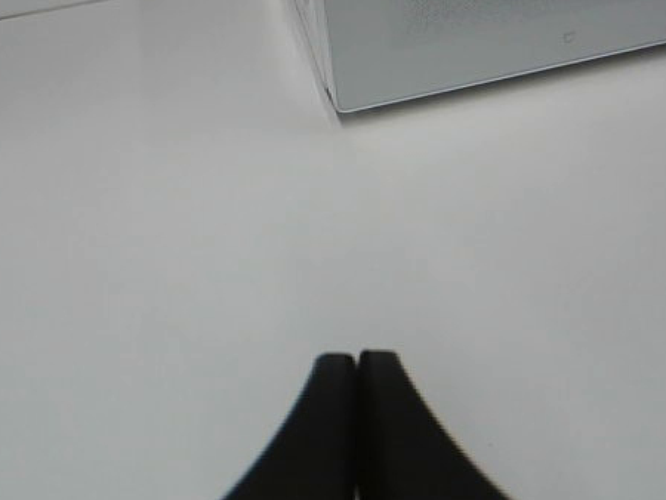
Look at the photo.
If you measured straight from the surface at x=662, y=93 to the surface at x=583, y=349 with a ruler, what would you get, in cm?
About 23.2cm.

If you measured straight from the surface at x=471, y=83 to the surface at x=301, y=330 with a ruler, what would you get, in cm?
About 23.1cm.

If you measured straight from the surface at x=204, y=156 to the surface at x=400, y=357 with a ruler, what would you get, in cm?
About 22.4cm.

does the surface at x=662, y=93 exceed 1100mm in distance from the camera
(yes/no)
No.

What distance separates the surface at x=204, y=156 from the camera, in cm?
About 53.8cm.

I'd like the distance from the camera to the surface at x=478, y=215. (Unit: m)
About 0.472m.

